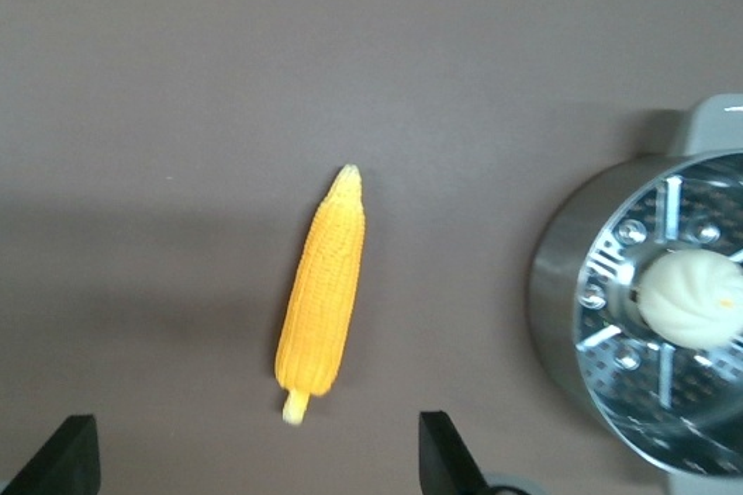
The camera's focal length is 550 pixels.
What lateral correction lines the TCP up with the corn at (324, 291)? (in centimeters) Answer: 3.3 cm to the right
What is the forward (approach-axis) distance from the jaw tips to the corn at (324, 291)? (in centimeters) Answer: 23.3 cm
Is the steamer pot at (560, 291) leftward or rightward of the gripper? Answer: Right
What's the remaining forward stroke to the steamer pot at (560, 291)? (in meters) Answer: 0.218 m
